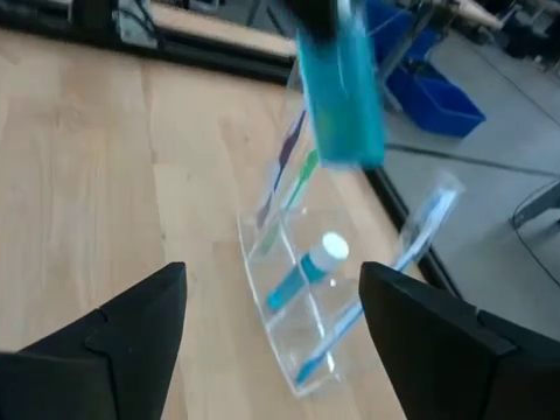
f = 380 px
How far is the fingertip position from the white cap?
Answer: Roughly 17.3 cm.
